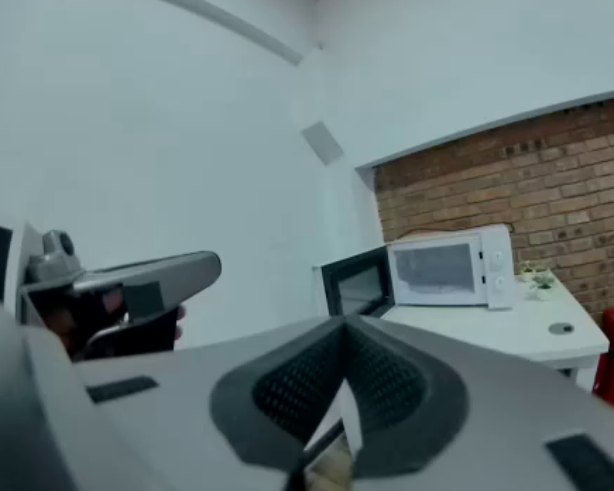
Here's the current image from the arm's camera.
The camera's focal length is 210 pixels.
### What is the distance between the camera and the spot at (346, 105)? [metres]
1.006 metres

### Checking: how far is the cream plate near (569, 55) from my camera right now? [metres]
can't see any cream plate

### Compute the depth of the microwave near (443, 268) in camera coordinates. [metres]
0.831 metres

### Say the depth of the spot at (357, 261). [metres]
0.632 metres

